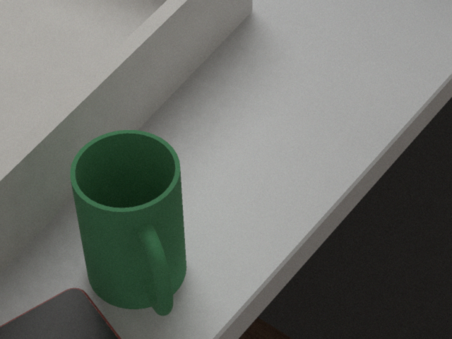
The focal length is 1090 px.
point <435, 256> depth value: 132.1 centimeters
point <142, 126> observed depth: 81.8 centimeters
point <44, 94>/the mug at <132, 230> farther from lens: point <44, 94>
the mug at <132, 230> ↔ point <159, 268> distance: 3.1 centimeters
